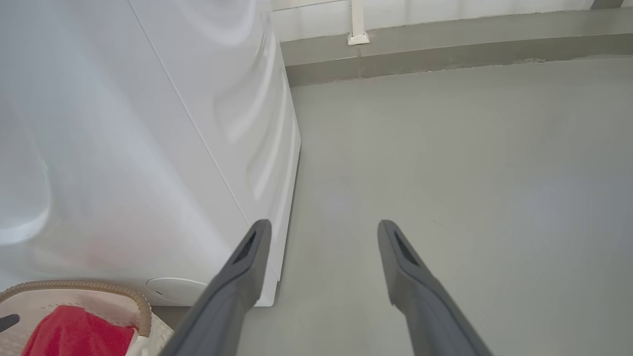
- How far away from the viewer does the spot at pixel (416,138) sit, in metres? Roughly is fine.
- 0.71 metres
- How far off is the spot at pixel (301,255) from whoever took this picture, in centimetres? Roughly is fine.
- 50 centimetres
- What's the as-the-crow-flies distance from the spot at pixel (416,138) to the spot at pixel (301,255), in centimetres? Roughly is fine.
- 44 centimetres
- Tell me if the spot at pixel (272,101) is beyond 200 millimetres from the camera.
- Yes
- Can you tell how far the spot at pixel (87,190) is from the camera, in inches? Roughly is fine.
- 9 inches
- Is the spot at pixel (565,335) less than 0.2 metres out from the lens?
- No
